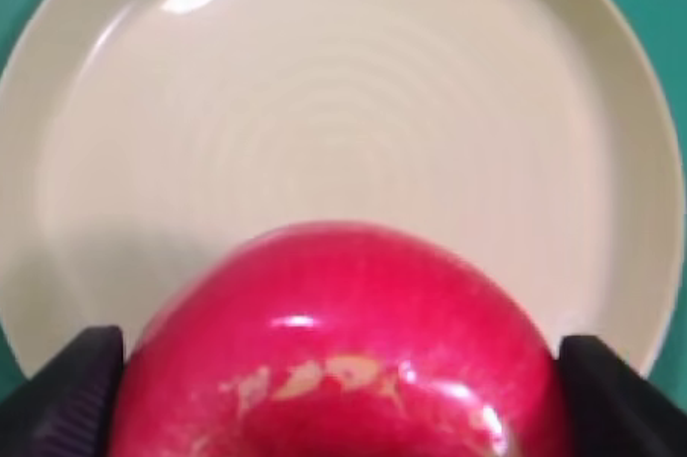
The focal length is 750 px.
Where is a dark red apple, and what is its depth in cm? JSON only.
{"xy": [345, 395], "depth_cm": 9.1}
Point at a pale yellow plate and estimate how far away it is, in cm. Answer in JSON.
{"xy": [301, 41], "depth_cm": 21.8}
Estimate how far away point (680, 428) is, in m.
0.089
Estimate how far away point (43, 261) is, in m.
0.197
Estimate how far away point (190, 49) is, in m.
0.215
